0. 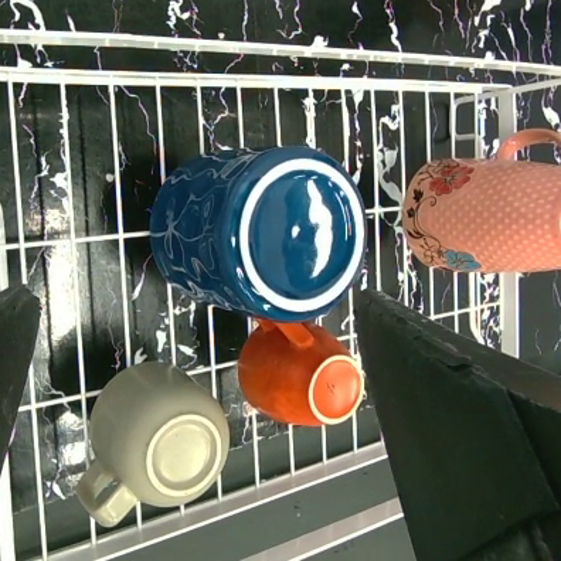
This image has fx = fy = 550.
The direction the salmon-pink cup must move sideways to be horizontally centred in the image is left.
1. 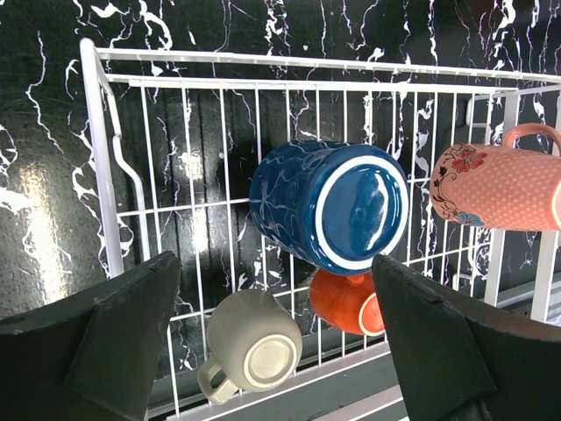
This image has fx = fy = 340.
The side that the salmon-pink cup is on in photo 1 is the right.
